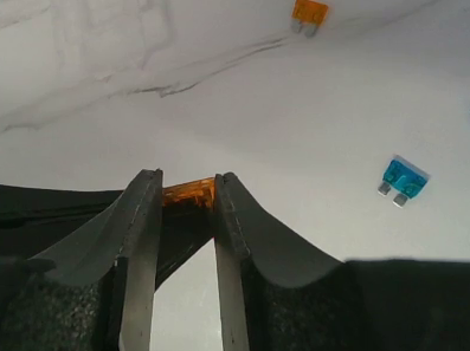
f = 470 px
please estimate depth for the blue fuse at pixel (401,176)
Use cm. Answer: 23.4 cm.
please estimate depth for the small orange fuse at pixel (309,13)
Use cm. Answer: 26.2 cm.
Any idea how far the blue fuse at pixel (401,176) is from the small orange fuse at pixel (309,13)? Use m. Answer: Best guess: 0.102 m.
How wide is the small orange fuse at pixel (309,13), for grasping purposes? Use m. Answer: I'd say 0.017 m.
